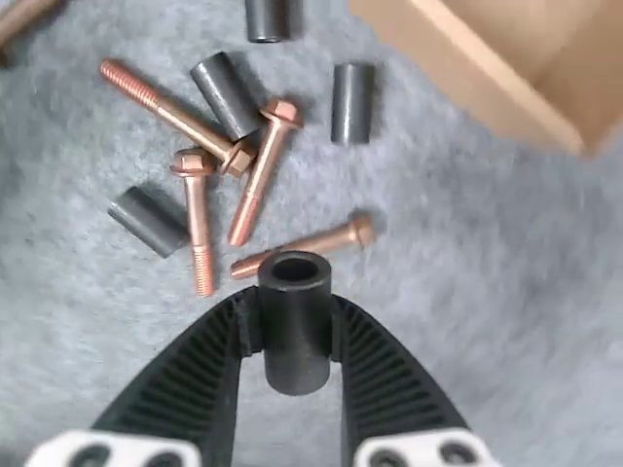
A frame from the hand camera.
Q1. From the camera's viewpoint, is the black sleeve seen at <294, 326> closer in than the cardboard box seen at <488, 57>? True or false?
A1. True.

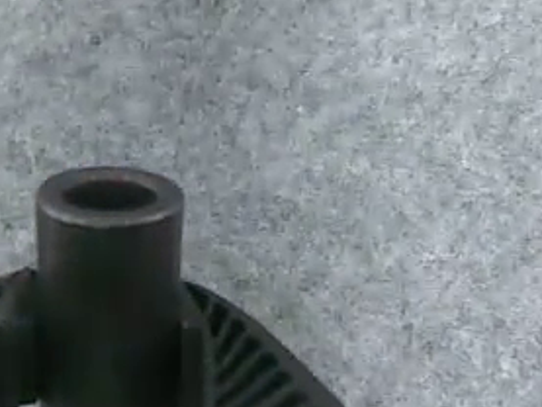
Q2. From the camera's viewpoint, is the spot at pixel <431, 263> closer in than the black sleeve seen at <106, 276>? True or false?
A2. False.

